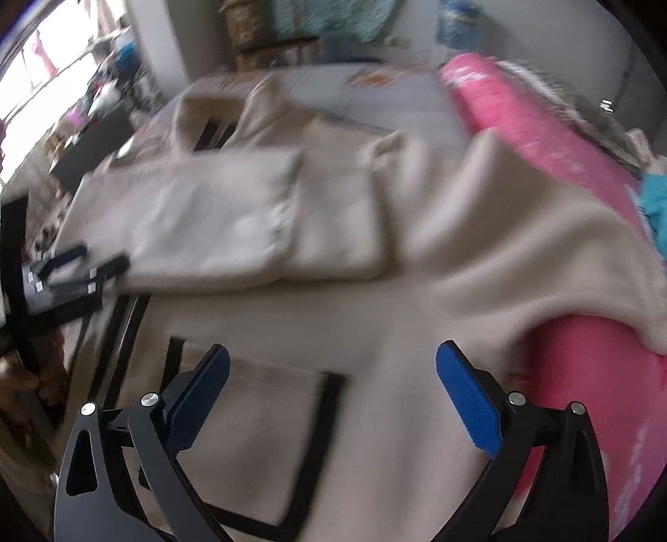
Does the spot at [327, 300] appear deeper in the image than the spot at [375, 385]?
Yes
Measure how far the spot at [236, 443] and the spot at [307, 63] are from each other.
181.8cm
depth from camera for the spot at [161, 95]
115.4cm
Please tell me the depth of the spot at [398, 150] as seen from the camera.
22.9cm
